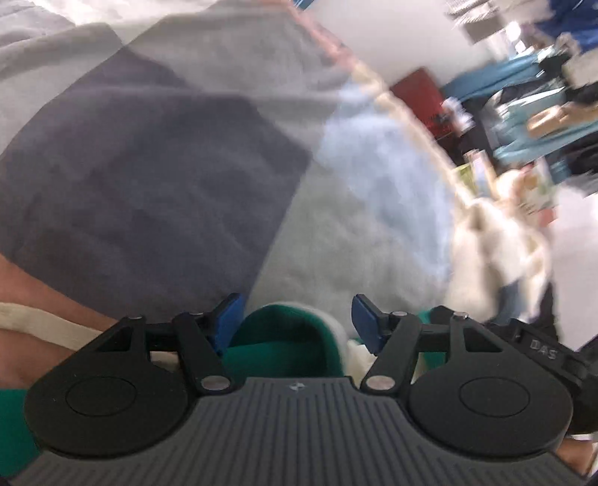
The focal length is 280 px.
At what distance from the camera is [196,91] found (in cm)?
16.4

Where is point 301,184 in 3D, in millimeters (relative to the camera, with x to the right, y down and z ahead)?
(2, -38, 203)

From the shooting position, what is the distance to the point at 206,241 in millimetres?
153

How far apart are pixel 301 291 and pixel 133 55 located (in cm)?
20.4

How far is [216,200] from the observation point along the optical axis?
16.0 cm

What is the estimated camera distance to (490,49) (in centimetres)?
117.7

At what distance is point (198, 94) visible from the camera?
164 millimetres

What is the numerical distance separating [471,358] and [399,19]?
1830 millimetres

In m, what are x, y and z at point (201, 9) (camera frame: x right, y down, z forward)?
(-0.089, -0.207, 0.181)

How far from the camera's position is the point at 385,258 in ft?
0.817

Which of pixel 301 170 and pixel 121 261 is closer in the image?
pixel 121 261

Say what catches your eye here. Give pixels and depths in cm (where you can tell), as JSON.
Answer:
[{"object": "patchwork bedcover", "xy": [157, 179], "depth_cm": 14.0}, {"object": "hoodie", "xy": [277, 336]}, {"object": "cream cord", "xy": [44, 320]}]

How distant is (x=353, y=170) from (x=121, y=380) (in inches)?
9.27

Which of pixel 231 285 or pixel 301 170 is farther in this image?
pixel 301 170

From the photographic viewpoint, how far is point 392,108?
13.31 inches

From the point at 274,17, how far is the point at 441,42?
170.8cm

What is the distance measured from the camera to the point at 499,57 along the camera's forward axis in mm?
1191

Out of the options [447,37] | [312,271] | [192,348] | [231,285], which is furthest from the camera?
[447,37]
